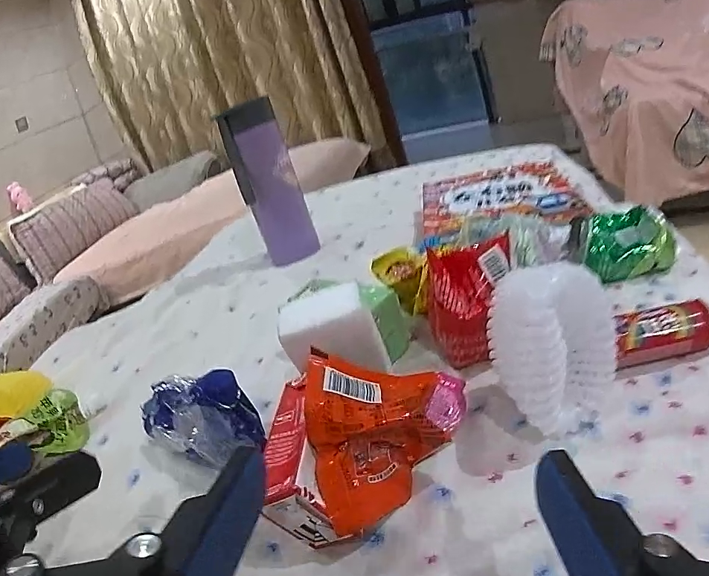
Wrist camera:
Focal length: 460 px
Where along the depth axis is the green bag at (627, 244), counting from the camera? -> Roughly 31.0 centimetres from the viewpoint.
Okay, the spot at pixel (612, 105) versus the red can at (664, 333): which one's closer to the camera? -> The red can at (664, 333) is closest.
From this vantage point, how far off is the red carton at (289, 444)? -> Close to 21.6 centimetres.
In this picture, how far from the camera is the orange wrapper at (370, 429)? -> Roughly 20.0 centimetres from the viewpoint.
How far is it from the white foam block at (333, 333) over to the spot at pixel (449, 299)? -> Roughly 7.6 centimetres in a straight line.
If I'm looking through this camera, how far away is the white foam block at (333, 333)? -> Roughly 24.4 centimetres.
